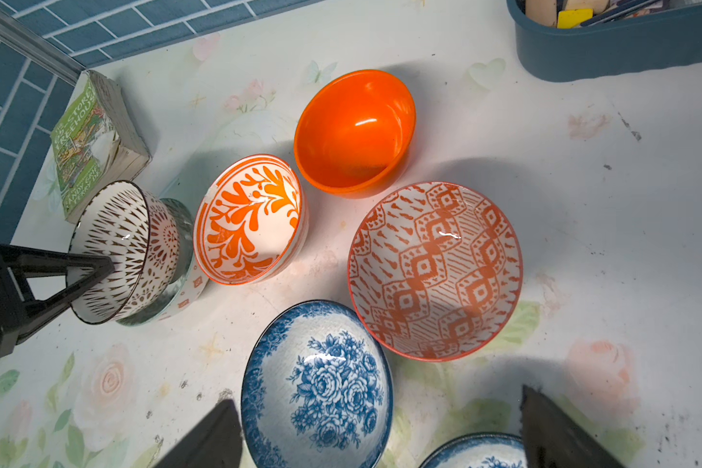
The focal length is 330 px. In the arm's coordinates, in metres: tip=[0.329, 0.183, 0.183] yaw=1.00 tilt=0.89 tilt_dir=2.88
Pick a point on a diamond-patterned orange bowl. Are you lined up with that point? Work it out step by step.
Diamond-patterned orange bowl: pixel (434, 250)
Spot straight below the gripper: (455, 379)
Error right in the image ≈ -0.008 m
Error up in the image ≈ 0.091 m
Image right, in the arm's axes = (cos(yaw), sin(yaw)) = (cos(1.00), sin(1.00)) = (0.540, 0.841)
Image up, in the arm's axes = (-sin(yaw), cos(yaw)) = (-0.841, 0.540)
Move = error right × image right + error up × image up = -0.008 × (0.540, 0.841) + 0.091 × (-0.841, 0.540) = (-0.081, 0.042) m
New position = tip + move = (0.329, 0.183) + (-0.081, 0.042) = (0.248, 0.225) m
Distance to move = √((-0.081)² + 0.042²) = 0.091 m
Lined up (within 0.02 m)? 0.091 ≥ 0.02, so no
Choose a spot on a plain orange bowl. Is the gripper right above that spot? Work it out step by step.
Plain orange bowl: pixel (354, 133)
Spot straight below the gripper: (455, 379)
Error right in the image ≈ -0.077 m
Error up in the image ≈ 0.207 m
Image right, in the arm's axes = (cos(yaw), sin(yaw)) = (cos(1.00), sin(1.00)) = (0.540, 0.841)
Image up, in the arm's axes = (-sin(yaw), cos(yaw)) = (-0.841, 0.540)
Move = error right × image right + error up × image up = -0.077 × (0.540, 0.841) + 0.207 × (-0.841, 0.540) = (-0.216, 0.047) m
New position = tip + move = (0.329, 0.183) + (-0.216, 0.047) = (0.113, 0.230) m
Distance to move = √((-0.216)² + 0.047²) = 0.221 m
Lined up (within 0.02 m)? 0.221 ≥ 0.02, so no
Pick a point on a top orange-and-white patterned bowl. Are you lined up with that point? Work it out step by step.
Top orange-and-white patterned bowl: pixel (251, 219)
Spot straight below the gripper: (455, 379)
Error right in the image ≈ -0.187 m
Error up in the image ≈ 0.133 m
Image right, in the arm's axes = (cos(yaw), sin(yaw)) = (cos(1.00), sin(1.00)) = (0.540, 0.841)
Image up, in the arm's axes = (-sin(yaw), cos(yaw)) = (-0.841, 0.540)
Move = error right × image right + error up × image up = -0.187 × (0.540, 0.841) + 0.133 × (-0.841, 0.540) = (-0.213, -0.085) m
New position = tip + move = (0.329, 0.183) + (-0.213, -0.085) = (0.116, 0.098) m
Distance to move = √((-0.213)² + (-0.085)²) = 0.229 m
Lined up (within 0.02 m)? 0.229 ≥ 0.02, so no
